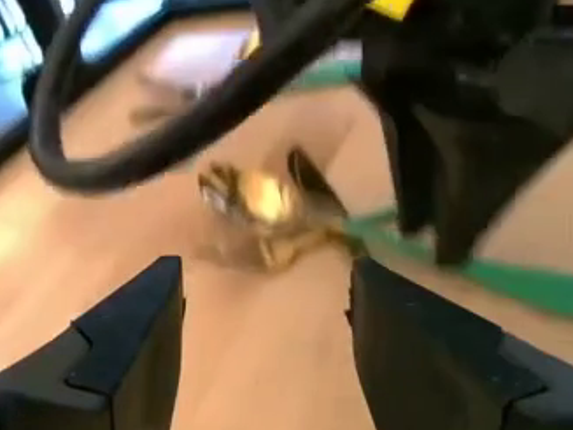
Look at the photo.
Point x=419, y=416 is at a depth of 81 mm.
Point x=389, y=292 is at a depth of 91 mm.
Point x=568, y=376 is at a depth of 68 mm.
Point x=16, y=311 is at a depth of 314 mm.
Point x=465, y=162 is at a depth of 210 mm.
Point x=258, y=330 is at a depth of 268 mm.
